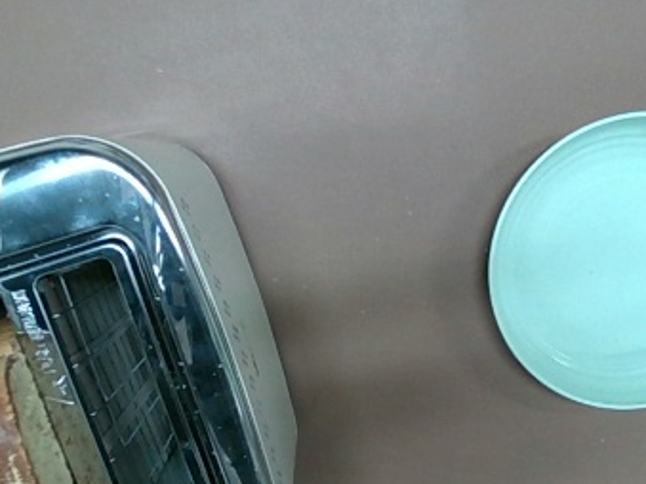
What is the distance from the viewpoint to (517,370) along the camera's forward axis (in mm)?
520

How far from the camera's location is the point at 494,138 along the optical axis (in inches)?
19.62

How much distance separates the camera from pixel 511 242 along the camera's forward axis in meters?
0.498

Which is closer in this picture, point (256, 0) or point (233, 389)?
point (233, 389)

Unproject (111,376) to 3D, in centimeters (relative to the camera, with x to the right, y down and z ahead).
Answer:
(-10.4, 6.7, 36.0)

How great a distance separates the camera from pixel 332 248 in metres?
0.507

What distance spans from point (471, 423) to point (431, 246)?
0.436 feet

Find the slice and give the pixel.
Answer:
[31, 446]

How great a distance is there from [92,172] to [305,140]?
206mm

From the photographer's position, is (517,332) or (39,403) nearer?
(39,403)

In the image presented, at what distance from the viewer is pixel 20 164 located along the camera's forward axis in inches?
12.39

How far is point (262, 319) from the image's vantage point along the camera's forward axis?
471 millimetres

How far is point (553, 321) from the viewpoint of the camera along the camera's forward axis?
50.9 cm

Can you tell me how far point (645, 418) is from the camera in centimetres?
52.5

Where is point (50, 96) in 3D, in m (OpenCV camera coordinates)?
(-0.179, -0.095, 0.491)

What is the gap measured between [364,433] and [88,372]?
0.240 meters

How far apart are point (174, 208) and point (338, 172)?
190 millimetres

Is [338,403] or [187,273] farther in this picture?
[338,403]
